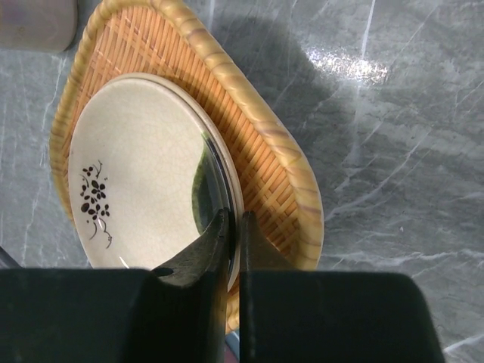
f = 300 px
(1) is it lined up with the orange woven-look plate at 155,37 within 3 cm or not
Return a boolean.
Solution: False
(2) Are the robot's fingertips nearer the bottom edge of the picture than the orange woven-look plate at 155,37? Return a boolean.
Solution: True
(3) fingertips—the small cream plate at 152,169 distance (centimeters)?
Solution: 7.2 cm
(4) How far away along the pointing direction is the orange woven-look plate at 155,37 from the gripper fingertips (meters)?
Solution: 0.080 m
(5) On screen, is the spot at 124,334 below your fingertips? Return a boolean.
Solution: True
